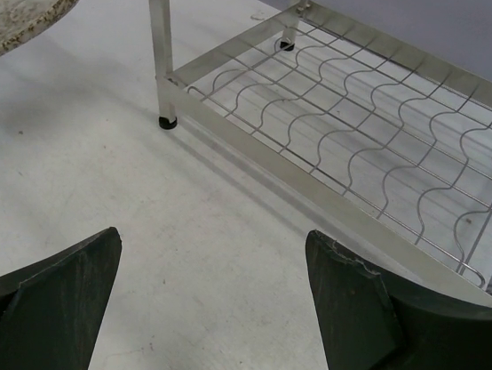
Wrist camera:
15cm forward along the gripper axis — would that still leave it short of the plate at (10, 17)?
yep
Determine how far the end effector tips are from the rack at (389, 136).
38.9cm
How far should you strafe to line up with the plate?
left: 20.2cm
